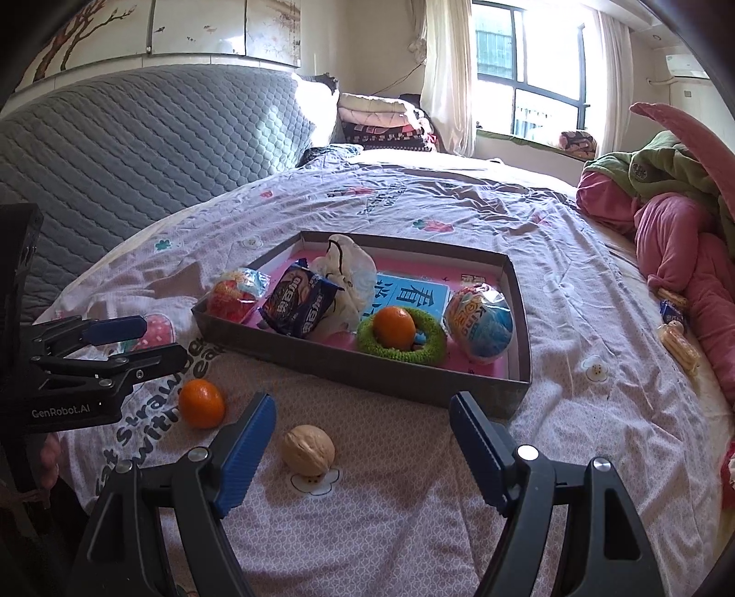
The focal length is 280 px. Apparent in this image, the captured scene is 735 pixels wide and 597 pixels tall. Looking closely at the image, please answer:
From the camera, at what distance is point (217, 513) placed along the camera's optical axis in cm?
5.4

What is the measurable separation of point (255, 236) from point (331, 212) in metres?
0.174

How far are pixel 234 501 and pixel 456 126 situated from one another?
277.1 centimetres

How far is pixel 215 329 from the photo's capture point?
9.43 inches

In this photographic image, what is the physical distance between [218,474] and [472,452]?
0.269ft

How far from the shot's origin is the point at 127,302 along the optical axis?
292 millimetres

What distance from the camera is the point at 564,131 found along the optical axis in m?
1.733

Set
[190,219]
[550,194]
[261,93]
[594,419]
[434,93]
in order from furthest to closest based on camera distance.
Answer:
1. [434,93]
2. [261,93]
3. [550,194]
4. [190,219]
5. [594,419]

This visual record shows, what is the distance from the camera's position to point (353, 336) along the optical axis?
9.81 inches

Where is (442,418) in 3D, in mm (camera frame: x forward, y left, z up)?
(185, -54, -68)

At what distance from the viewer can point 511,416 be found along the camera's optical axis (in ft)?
0.583

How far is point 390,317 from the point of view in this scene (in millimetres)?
217

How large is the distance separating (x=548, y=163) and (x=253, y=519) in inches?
123.04

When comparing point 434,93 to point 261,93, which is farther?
point 434,93

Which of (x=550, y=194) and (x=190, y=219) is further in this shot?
(x=550, y=194)

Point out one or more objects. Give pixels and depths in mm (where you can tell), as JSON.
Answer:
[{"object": "walnut", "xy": [308, 449], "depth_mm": 153}, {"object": "grey shallow box", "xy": [349, 363], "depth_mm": 197}, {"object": "grey quilted headboard", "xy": [138, 152]}]

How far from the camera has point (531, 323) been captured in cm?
26.2

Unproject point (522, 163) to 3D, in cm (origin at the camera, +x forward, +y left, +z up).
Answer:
(211.5, -153.5, 153.4)
